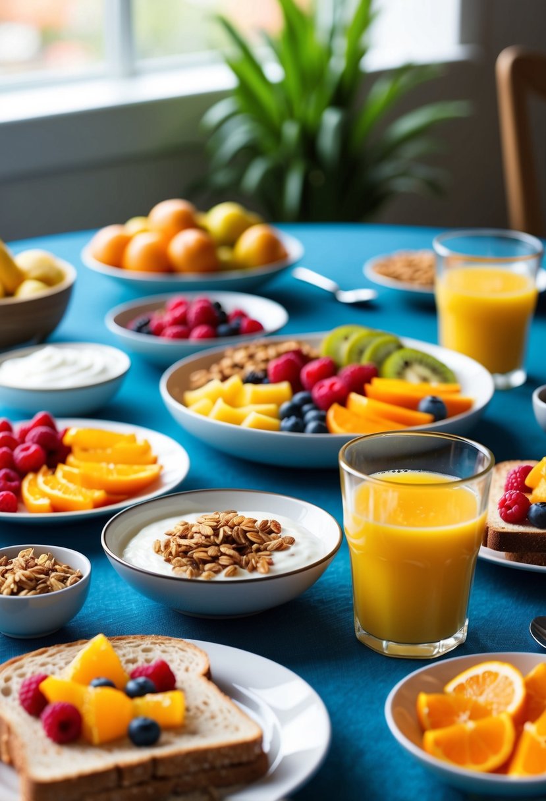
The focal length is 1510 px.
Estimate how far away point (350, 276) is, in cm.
148.7
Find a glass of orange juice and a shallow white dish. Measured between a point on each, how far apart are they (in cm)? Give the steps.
Glass of orange juice: pixel (413, 537), depth: about 81.3 cm
Shallow white dish: pixel (308, 444), depth: about 100.4 cm
Difference across the image: about 6.8 cm
Depth difference = 100.4 - 81.3 = 19.1 cm
Distance = sqrt(difference across the image^2 + depth difference^2) = sqrt(6.8^2 + 19.1^2) = 20.3 cm
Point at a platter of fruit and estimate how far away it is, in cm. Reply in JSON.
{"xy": [321, 392], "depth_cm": 107.1}
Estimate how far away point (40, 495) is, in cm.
96.4
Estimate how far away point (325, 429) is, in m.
1.033
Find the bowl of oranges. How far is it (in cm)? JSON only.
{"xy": [192, 249], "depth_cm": 142.2}
